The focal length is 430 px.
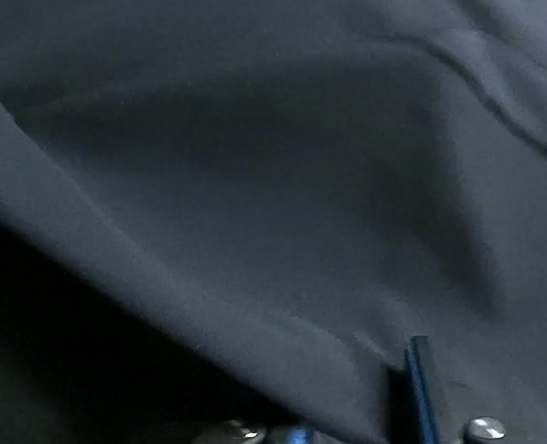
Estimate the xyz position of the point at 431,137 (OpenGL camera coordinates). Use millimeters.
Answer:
(56, 31, -145)

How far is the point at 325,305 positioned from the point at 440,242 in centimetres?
4.6

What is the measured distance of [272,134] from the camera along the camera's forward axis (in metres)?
0.148

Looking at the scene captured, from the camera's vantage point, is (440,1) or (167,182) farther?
(440,1)

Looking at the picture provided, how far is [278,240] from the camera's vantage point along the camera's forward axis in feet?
0.464

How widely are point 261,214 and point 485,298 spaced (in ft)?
0.279

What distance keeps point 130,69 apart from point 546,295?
18.6cm

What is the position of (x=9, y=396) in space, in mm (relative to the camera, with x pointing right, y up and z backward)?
(-97, -58, -121)

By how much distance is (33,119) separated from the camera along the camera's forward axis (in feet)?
0.492

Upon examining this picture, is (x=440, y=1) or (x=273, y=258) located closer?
(x=273, y=258)

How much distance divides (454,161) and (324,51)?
64 mm

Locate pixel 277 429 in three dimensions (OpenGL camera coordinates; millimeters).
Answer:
(-1, -45, -86)

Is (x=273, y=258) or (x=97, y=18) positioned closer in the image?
(x=273, y=258)

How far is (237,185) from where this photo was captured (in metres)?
0.146

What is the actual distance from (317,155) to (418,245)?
47 millimetres

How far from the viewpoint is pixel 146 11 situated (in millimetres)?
161

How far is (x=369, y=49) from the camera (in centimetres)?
15.3

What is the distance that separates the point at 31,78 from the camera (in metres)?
0.153

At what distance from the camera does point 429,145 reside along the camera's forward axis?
5.70 inches

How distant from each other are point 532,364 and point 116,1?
229 millimetres

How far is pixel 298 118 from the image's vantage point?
14.9cm
